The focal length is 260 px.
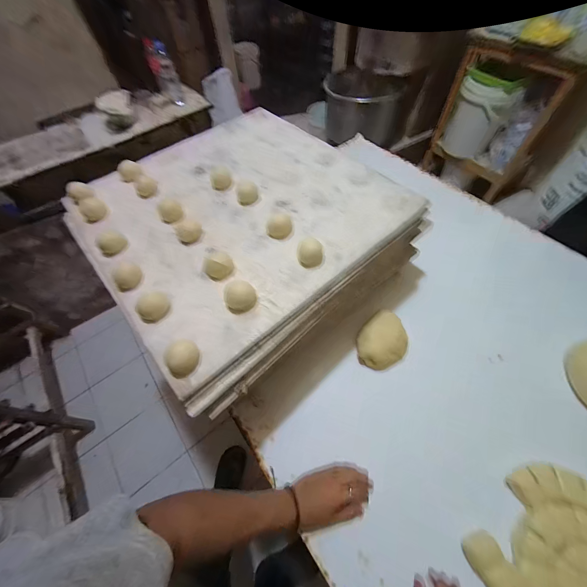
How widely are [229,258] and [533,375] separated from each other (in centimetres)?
103.6

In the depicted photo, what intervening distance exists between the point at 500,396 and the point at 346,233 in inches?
33.69

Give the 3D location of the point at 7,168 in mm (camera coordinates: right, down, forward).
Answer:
(-1380, -605, 1239)

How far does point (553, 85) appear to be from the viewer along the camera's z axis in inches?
54.90

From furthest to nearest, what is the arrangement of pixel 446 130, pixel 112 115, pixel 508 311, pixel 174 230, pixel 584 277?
pixel 446 130 → pixel 112 115 → pixel 508 311 → pixel 584 277 → pixel 174 230

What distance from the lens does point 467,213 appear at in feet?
3.02

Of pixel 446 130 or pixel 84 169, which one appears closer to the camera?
pixel 84 169

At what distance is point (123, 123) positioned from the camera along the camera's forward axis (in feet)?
4.44

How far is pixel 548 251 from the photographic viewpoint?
79.8cm

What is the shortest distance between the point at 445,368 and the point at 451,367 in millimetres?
20

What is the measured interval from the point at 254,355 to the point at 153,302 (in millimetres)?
190

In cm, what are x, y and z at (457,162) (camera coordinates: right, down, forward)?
(125.2, -100.2, 196.1)

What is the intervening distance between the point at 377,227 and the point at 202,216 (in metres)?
0.35

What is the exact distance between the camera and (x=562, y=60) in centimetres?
132.5

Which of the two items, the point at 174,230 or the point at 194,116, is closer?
the point at 174,230

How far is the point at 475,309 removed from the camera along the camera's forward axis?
989mm

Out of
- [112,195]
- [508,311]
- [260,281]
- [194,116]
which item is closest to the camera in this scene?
[260,281]

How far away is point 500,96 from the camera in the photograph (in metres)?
1.57

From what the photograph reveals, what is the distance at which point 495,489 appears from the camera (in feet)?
2.54

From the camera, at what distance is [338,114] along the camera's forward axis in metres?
1.79

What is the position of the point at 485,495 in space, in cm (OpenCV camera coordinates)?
(59.2, 62.1, 79.2)

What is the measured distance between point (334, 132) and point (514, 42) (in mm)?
1041

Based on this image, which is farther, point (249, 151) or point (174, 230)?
point (249, 151)
